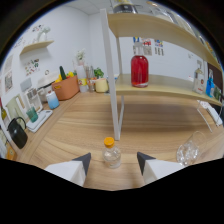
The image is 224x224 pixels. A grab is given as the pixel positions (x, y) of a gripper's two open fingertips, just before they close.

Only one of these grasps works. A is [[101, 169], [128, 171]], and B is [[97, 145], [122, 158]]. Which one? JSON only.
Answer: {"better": "B", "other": "misses"}

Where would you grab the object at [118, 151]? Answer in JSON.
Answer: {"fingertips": [[99, 150], [122, 153]]}

